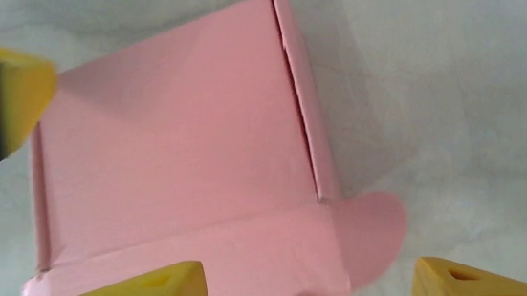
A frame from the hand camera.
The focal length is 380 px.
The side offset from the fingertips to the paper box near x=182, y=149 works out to 5.8 centimeters left.
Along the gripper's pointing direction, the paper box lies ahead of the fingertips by 8.8 centimeters.
